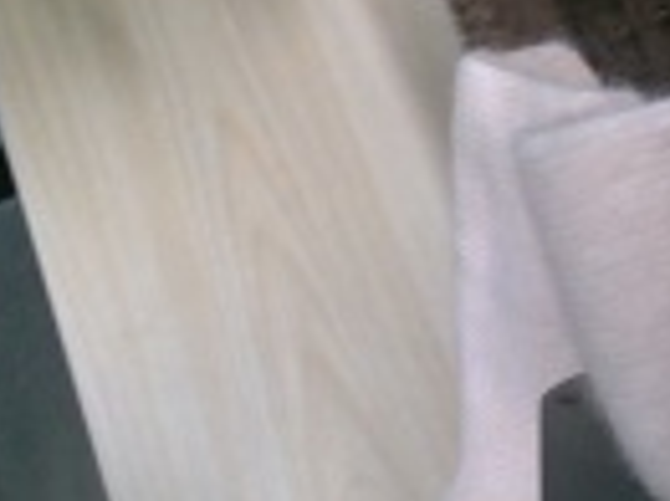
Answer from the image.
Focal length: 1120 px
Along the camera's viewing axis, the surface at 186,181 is 36 centimetres out.
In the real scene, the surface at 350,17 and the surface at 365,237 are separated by 7 centimetres, point to point.
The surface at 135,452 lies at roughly 33 centimetres from the camera.
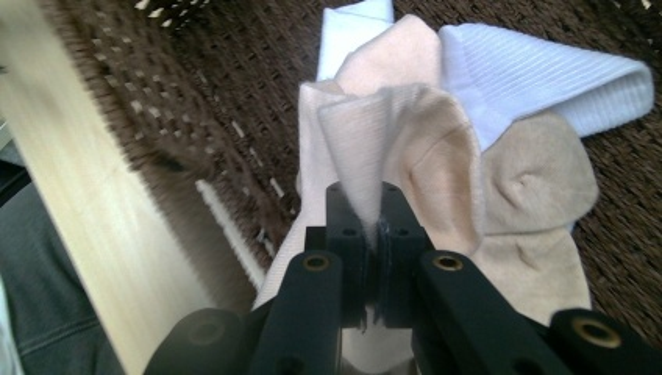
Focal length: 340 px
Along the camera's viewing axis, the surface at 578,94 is 18 centimetres out.
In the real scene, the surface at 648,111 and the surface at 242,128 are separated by 25 centimetres, point to point.
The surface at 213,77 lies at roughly 26 centimetres from the camera.
